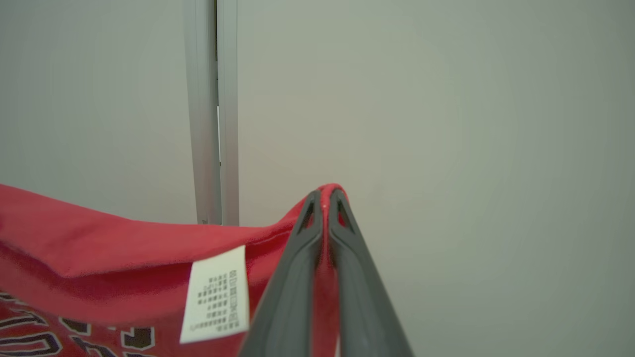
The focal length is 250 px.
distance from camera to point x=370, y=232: 15.1 in
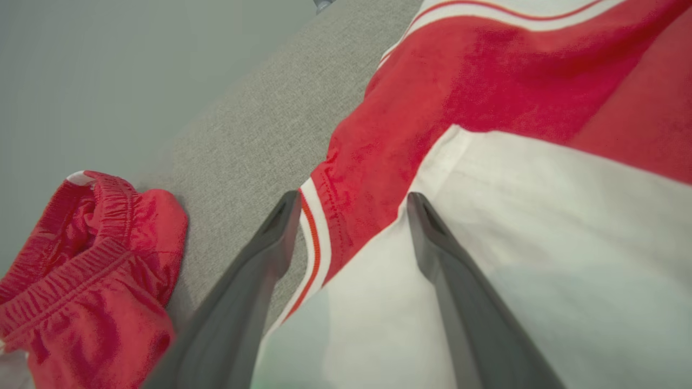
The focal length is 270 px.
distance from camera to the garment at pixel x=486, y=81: 4.0 in
